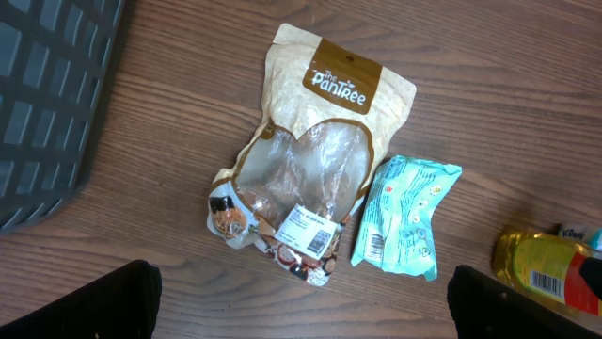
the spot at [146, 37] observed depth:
302 millimeters
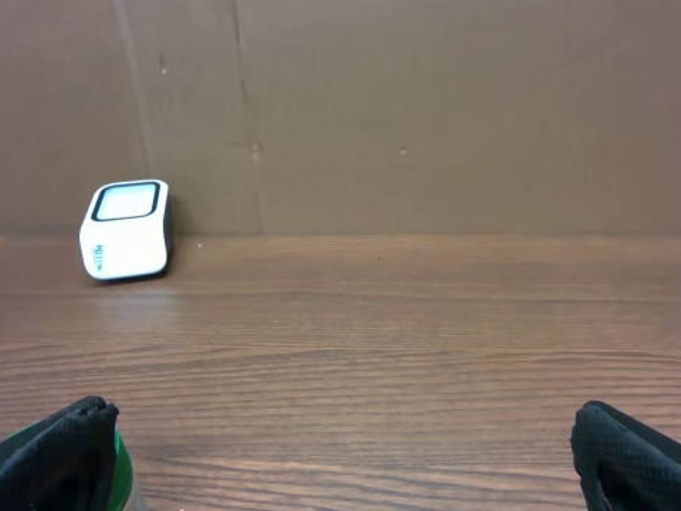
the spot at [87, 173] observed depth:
639 millimeters
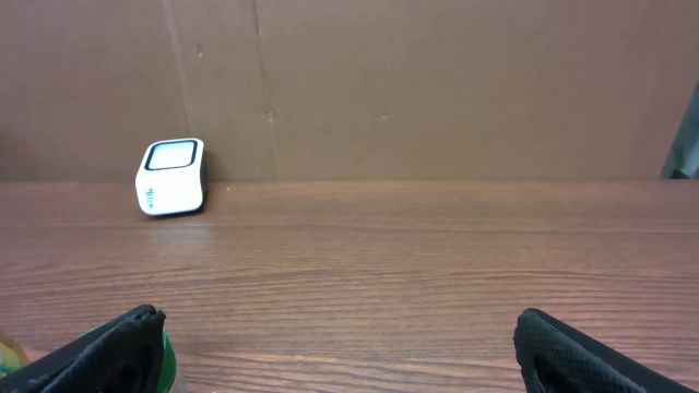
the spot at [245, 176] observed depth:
648 millimeters
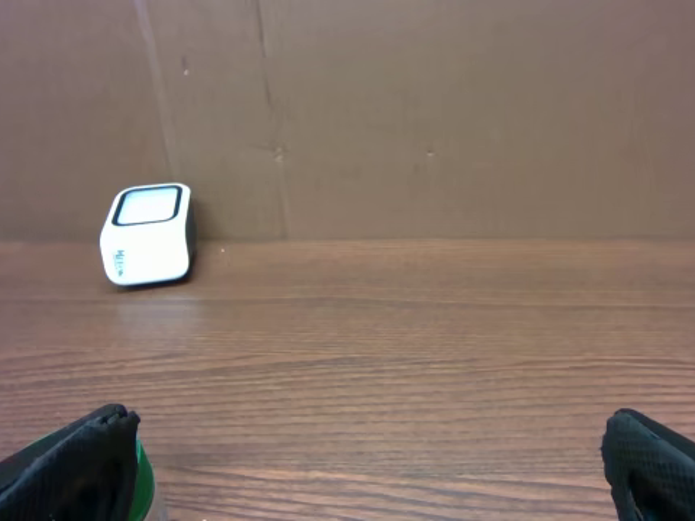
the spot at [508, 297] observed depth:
472 millimeters
